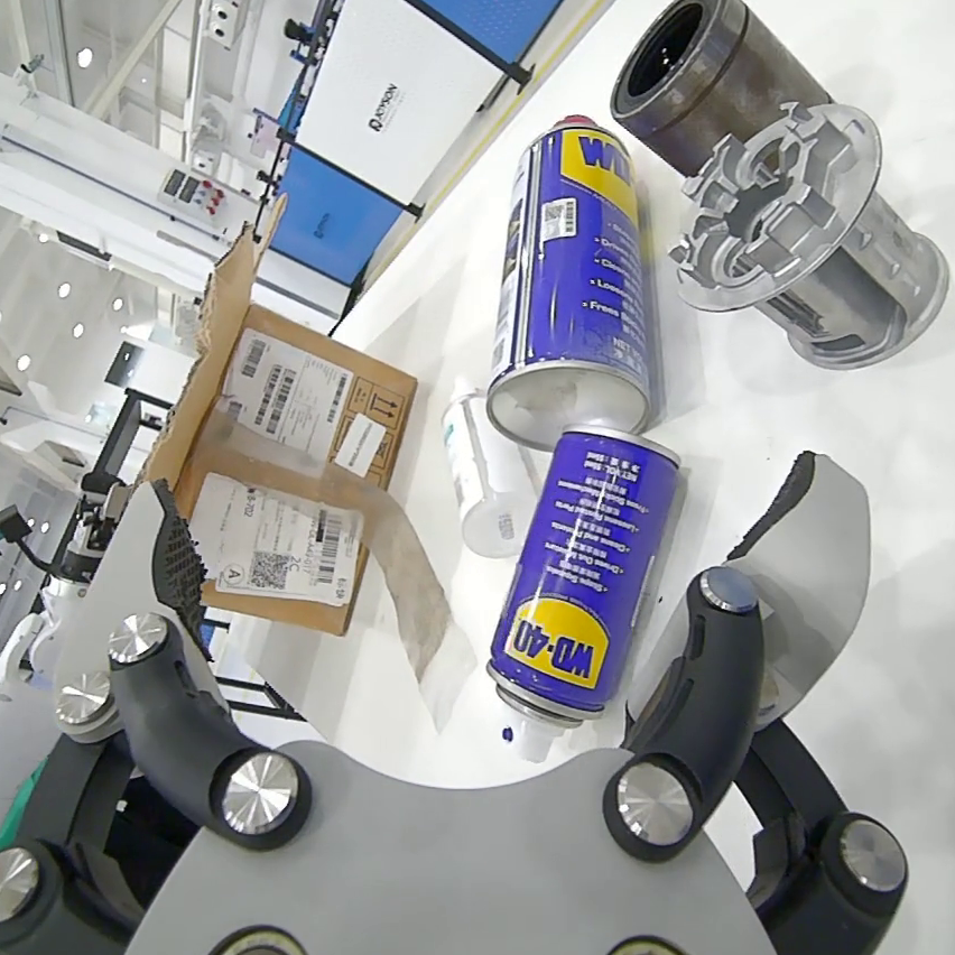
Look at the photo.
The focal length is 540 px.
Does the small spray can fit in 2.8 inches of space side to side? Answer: yes
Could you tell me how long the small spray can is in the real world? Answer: close to 4.9 inches
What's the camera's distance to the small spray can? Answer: Estimated at 7.1 inches.
